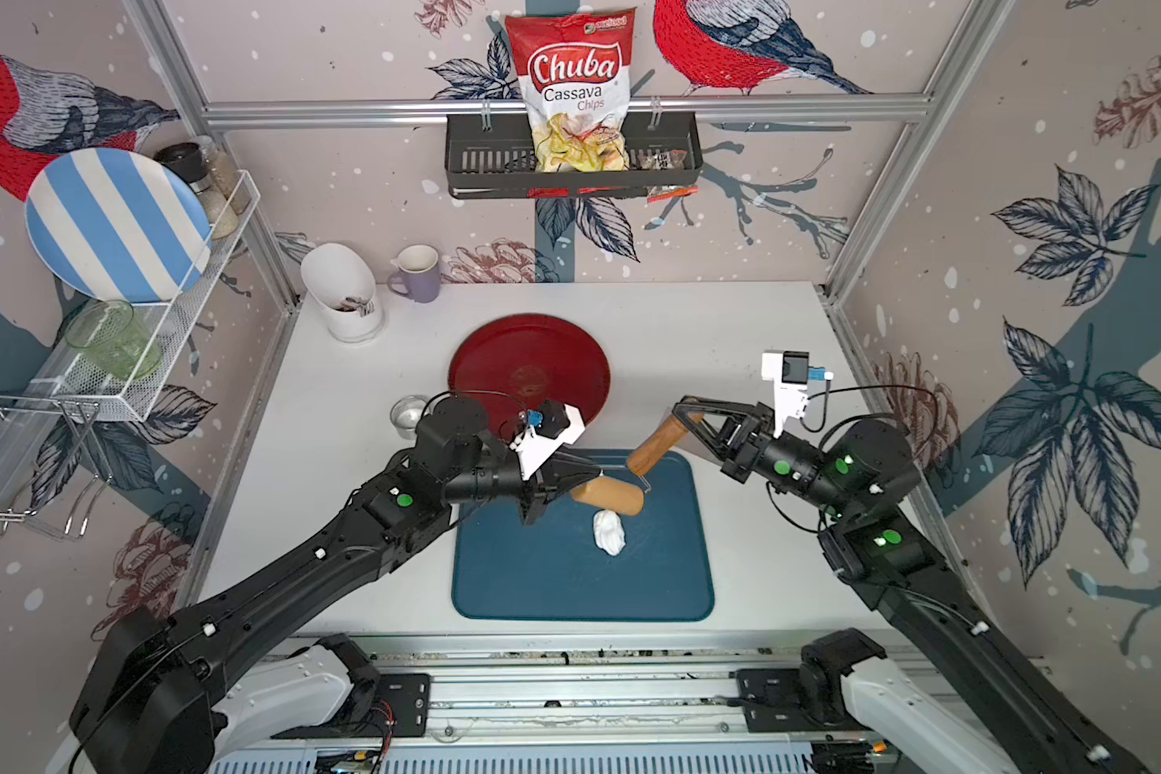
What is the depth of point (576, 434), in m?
0.61
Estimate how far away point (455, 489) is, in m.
0.62
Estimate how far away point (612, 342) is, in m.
1.14
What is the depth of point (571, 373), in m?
1.11
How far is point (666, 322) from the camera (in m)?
1.19
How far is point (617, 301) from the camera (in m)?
1.23
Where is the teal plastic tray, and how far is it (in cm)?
(628, 538), 87.7 cm
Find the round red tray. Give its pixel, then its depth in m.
(509, 365), 1.112 m
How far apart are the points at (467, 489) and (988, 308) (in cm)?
84.5
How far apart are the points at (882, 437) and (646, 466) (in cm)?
25.1
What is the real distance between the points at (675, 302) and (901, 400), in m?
0.46
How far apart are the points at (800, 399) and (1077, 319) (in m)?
0.42
